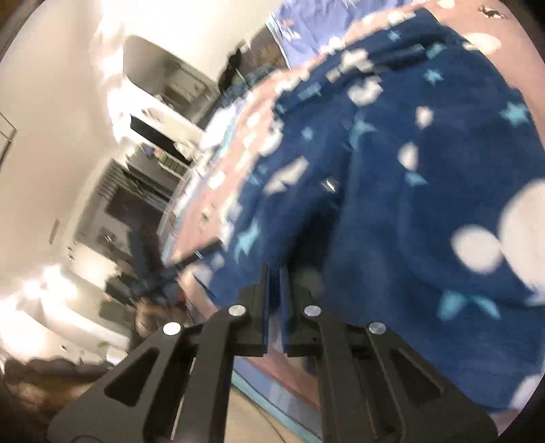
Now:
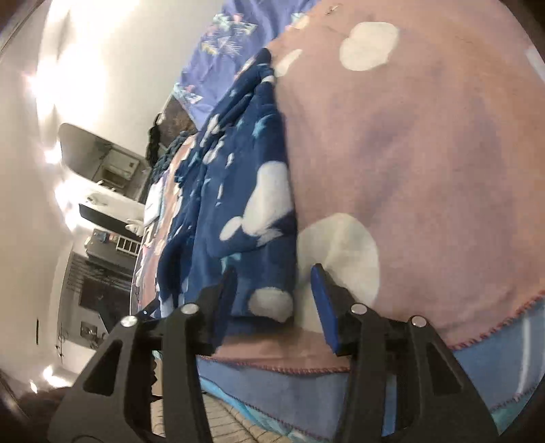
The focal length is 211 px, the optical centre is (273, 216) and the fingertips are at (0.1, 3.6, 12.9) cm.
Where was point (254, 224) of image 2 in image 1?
[532, 270]
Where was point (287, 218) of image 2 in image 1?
out of view
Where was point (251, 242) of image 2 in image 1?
[518, 296]
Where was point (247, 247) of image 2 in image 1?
[509, 298]
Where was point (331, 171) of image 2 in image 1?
out of view
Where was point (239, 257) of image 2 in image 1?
[495, 310]
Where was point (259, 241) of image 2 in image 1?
[532, 298]
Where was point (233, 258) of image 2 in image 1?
[482, 306]
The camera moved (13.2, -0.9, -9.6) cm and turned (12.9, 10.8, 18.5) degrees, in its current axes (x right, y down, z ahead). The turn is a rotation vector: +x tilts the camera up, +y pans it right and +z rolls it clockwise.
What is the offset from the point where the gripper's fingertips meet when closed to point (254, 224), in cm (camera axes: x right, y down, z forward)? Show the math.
Same point in image 1: (532, 270)
Lens distortion: too large to triangulate
Depth by eye ≈ 14.8 cm
Right of the camera = (x - centre x) × depth / focal length = (254 - 273) × 14.8 / 211 = -1.3 cm
Down from the camera = (y - centre y) × depth / focal length = (224 - 216) × 14.8 / 211 = 0.6 cm
Offset = (right, down, depth) - fingertips = (-1.3, 0.6, 14.8) - (0.1, 3.6, 12.9) = (-1.4, -3.0, 1.9) cm
Between the fingers? no
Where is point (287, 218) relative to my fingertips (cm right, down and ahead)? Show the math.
Same point in image 1: out of view, so can't triangulate
Depth by eye ≈ 14.0 cm
Right of the camera = (x - centre x) × depth / focal length = (287 - 273) × 14.0 / 211 = 0.9 cm
Down from the camera = (y - centre y) × depth / focal length = (218 - 216) × 14.0 / 211 = 0.1 cm
Offset = (right, down, depth) - fingertips = (0.9, 0.1, 14.0) - (0.1, 3.6, 12.9) = (0.8, -3.5, 1.1) cm
Between the fingers? no
